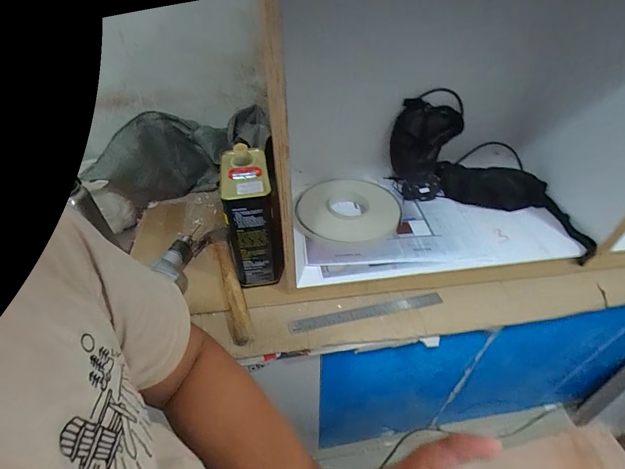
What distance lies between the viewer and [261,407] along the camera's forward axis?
342mm

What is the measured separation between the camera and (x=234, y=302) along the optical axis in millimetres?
689

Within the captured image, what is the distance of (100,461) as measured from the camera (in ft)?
0.619

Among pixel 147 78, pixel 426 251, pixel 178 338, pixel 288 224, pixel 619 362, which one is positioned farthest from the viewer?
pixel 619 362

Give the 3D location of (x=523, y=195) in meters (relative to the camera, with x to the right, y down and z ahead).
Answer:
(0.568, -0.104, 0.905)

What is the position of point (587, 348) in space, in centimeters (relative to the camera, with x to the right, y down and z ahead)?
(84.5, 35.1, 103.2)

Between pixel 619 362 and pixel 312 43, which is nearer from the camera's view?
pixel 312 43

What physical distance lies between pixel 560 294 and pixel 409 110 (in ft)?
1.804

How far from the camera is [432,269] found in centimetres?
75.8

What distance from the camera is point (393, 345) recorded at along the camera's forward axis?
2.282ft

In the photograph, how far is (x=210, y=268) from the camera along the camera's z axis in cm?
79.2

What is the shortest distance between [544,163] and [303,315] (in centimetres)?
86.6

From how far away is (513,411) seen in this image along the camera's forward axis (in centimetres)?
131.9

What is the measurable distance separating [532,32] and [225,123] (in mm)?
734

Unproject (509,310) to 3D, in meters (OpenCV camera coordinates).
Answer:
(0.419, 0.163, 0.716)

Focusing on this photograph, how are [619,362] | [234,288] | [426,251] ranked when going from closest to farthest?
[234,288]
[426,251]
[619,362]

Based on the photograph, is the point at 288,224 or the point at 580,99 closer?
the point at 288,224

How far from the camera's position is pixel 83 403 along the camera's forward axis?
19.6 cm

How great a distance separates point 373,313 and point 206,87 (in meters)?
0.723

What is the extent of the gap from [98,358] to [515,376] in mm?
1393

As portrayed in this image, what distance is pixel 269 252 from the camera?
67.2 cm

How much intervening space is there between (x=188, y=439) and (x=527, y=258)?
2.550ft
